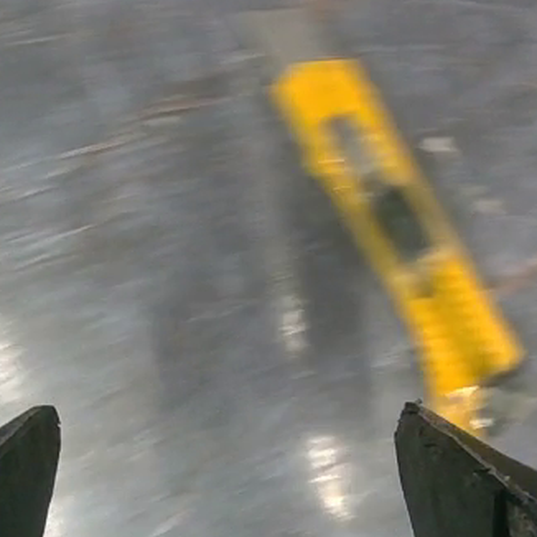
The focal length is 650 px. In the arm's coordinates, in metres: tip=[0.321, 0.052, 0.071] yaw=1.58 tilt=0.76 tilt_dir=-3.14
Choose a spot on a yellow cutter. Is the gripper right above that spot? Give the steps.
Yellow cutter: at (354, 150)
Spot straight below the gripper: (226, 378)
Gap right in the picture ≈ 0.039 m
Gap up in the picture ≈ 0.070 m
Picture right, in the arm's axes = (cos(yaw), sin(yaw)) = (cos(1.58), sin(1.58)) = (-0.009, 1.000)
Picture up, in the arm's axes = (-sin(yaw), cos(yaw)) = (-1.000, -0.009)
Move = gap right × picture right + gap up × picture up = 0.039 × (-0.009, 1.000) + 0.070 × (-1.000, -0.009) = (-0.070, 0.038) m
Goal = tip + move = (0.321, 0.052) + (-0.070, 0.038) = (0.251, 0.090) m
Distance to move = √((-0.070)² + 0.038²) = 0.080 m
Lined up (within 0.02 m)? 0.080 ≥ 0.02, so no
